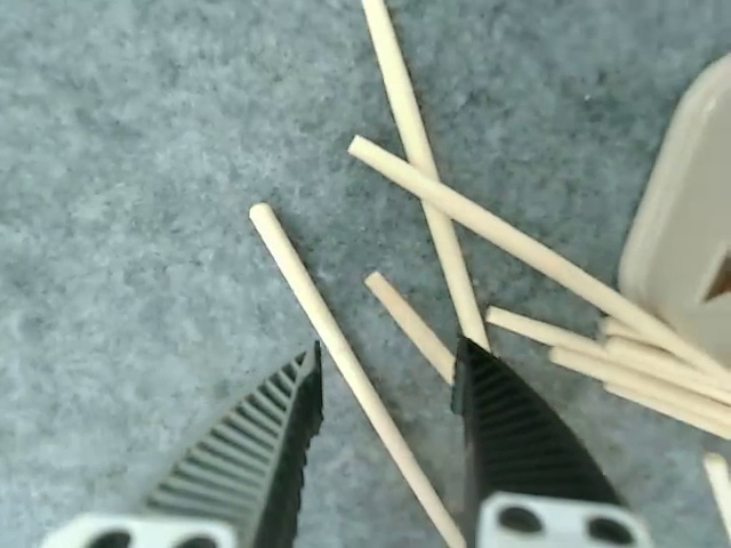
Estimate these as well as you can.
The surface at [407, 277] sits 0.134 meters from the camera.
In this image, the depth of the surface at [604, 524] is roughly 0.075 meters.
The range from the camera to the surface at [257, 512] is 0.078 meters.
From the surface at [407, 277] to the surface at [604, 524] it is 0.073 meters.
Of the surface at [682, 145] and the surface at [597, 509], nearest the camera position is the surface at [597, 509].
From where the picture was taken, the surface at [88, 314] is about 0.135 meters away.
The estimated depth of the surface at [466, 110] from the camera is 0.120 meters.
